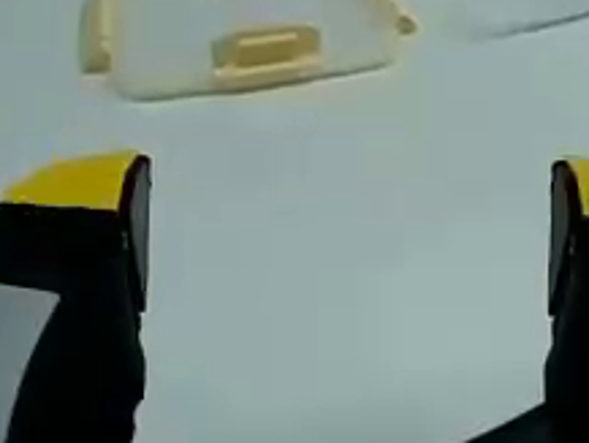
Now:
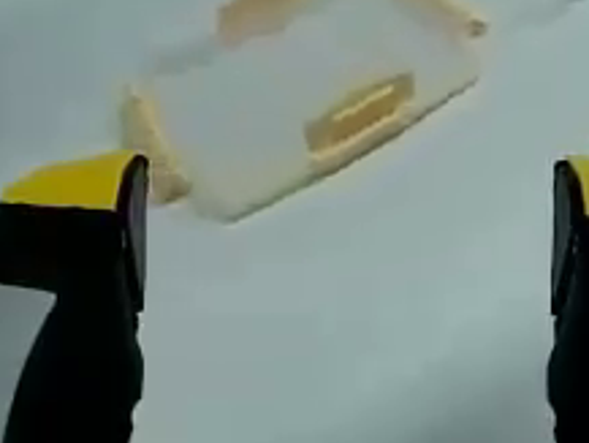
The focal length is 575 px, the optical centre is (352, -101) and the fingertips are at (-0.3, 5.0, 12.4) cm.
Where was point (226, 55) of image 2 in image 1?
out of view
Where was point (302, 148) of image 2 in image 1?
[208, 62]
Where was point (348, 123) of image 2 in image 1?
[251, 53]
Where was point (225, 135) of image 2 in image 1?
[155, 41]
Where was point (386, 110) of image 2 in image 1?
[289, 55]
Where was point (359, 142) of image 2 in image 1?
[260, 75]
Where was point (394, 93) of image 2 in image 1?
[297, 42]
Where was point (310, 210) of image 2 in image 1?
[196, 114]
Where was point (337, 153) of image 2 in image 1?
[238, 77]
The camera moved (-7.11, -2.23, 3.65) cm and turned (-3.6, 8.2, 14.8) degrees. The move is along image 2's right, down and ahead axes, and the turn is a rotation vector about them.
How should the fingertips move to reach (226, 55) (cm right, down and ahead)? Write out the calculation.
Match in image 1: out of view, so can't triangulate
Depth by eye ≈ 31.3 cm
Right of the camera ≈ -7.1 cm
Down from the camera ≈ 8.9 cm
From the fingertips = (right, down, depth) - fingertips = (-7.1, 8.9, 31.3) - (-0.3, 5.0, 12.4) = (-6.8, 3.9, 18.9) cm
Would closing now pinch that exact spot? no
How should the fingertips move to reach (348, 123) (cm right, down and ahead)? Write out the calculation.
Match in image 1: (251, 53)
Lens distortion: noticeable, but triangulation still works here
Corrected for the turn = (251, 53) rotated by (3.6, -8.2, -14.8) degrees = (206, 51)
Disparity in x = 206 - 348 = -142 px
Pixels from centre = 206 - 352 = -146 px
Depth = (focal length · move right - pixels from centre · move ahead) / disparity = (575 · (-7.11) - (-146) · 3.65) / (-142) = (-4088.25 - (-532.9)) / (-142) = -3555.35 / (-142) = 25.0 cm
Right of the camera ≈ -0.2 cm
Down from the camera ≈ 10.3 cm
From the fingertips = (right, down, depth) - fingertips = (-0.2, 10.3, 25.0) - (-0.3, 5.0, 12.4) = (0.1, 5.3, 12.6) cm
Would closing now pinch that exact spot? no
